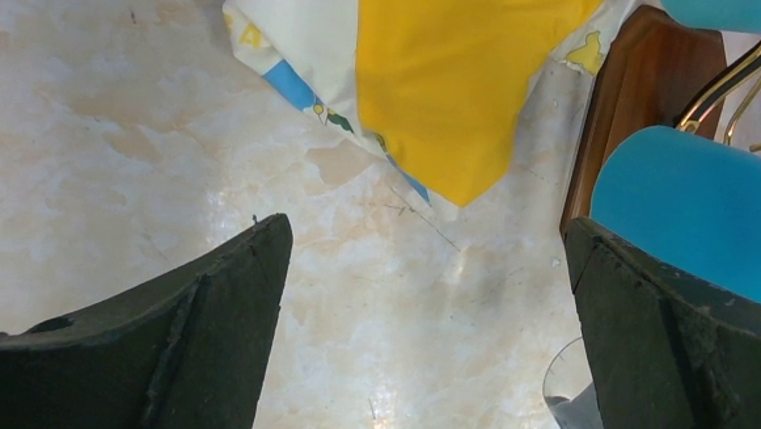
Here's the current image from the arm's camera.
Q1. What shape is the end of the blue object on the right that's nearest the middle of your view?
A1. Rounded

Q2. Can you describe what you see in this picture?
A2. Your two dark gripper fingers are over a glossy, cream-coloured marbled surface, with a yellow and white patterned cloth at the top, and blue rounded objects, a brown wooden piece and part of a clear object on the right.

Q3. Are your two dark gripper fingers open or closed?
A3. Open

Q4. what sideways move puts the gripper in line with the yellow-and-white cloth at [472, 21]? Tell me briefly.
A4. Close to 2.4cm to the right.

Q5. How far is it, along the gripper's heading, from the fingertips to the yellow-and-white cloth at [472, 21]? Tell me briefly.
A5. Close to 16.8cm.

